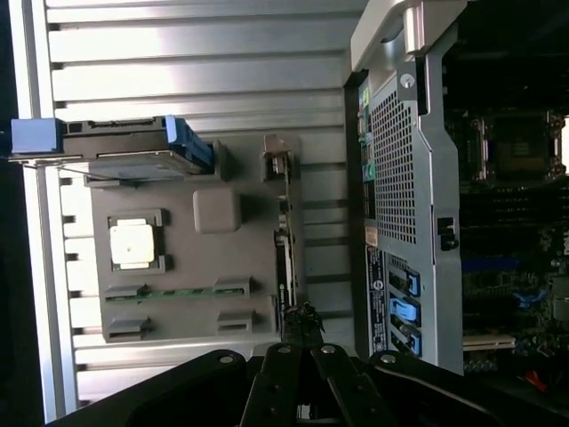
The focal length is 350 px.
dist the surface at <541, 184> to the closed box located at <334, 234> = Not visible
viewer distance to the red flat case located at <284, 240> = Can't see any red flat case
the tray located at <196, 266> depth from viewpoint = 367 millimetres
